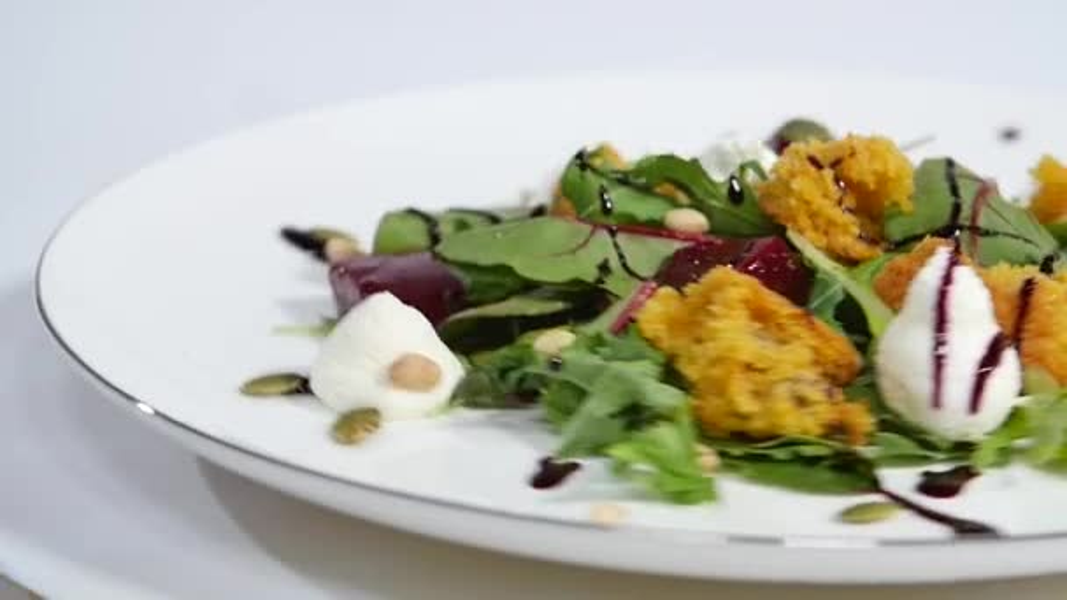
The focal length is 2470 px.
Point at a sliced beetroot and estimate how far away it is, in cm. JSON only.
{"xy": [744, 260], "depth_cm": 61.3}
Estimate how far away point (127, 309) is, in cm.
62.0
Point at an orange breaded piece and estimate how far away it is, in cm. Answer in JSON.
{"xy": [755, 360], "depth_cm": 54.2}
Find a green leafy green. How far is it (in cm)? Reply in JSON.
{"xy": [560, 251], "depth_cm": 63.7}
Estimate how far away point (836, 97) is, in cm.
81.3
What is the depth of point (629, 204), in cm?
66.2
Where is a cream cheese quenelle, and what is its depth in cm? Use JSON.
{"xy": [948, 355], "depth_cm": 54.6}
